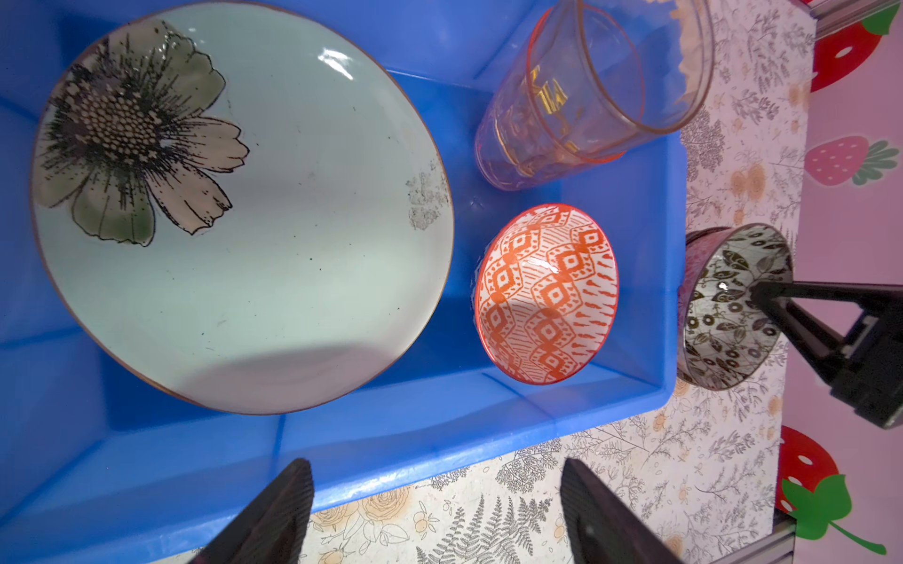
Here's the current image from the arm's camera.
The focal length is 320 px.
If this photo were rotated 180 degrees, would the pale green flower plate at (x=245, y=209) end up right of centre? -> yes
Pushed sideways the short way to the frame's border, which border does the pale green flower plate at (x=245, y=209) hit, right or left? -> left
